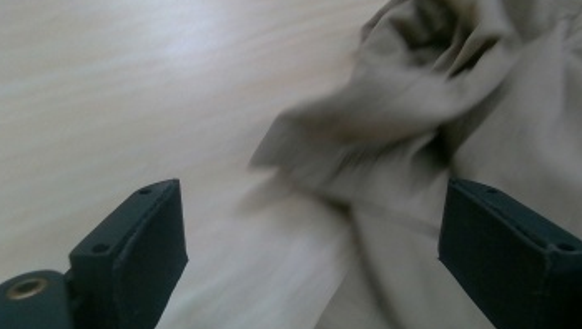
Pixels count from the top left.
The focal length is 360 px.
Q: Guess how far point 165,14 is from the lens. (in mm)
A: Approximately 239 millimetres.
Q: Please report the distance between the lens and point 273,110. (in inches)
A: Approximately 8.2 inches.
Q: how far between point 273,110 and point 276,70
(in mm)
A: Approximately 35 millimetres.
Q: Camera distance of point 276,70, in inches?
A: Approximately 9.0 inches.
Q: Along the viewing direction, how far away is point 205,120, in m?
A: Approximately 0.195 metres.
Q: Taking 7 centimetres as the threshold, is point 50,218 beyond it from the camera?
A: Yes.
